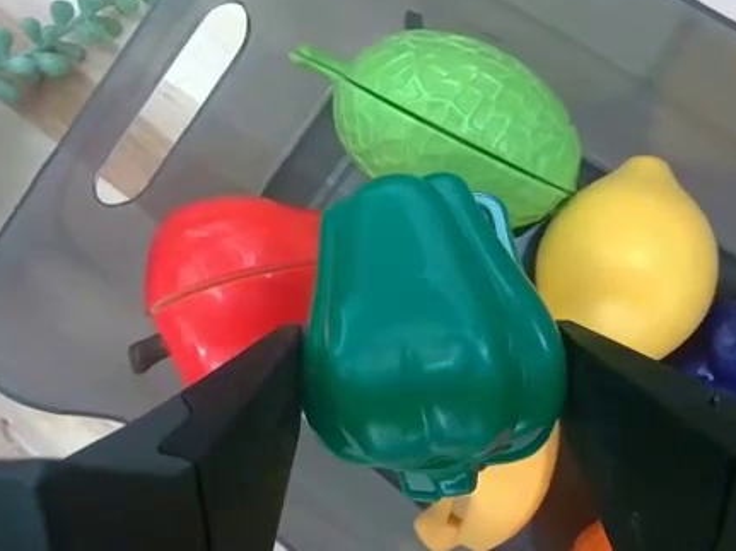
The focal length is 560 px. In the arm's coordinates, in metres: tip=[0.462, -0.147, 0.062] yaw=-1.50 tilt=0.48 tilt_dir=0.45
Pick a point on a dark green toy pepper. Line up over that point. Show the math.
Dark green toy pepper: pixel (434, 357)
Spot straight below the gripper: (427, 342)
Gap right in the picture ≈ 0.004 m
Gap up in the picture ≈ 0.001 m
Picture right, in the arm's axes = (cos(yaw), sin(yaw)) = (cos(-1.50), sin(-1.50)) = (0.071, -0.997)
Picture up, in the arm's axes = (-sin(yaw), cos(yaw)) = (0.997, 0.071)
Move = gap right × picture right + gap up × picture up = 0.004 × (0.071, -0.997) + 0.001 × (0.997, 0.071) = (0.001, -0.004) m
Target = tip + move = (0.462, -0.147) + (0.001, -0.004) = (0.463, -0.151) m
Distance to move = √(0.001² + (-0.004)²) = 0.004 m
Lined up already (within 0.02 m)? 0.004 < 0.02, so yes
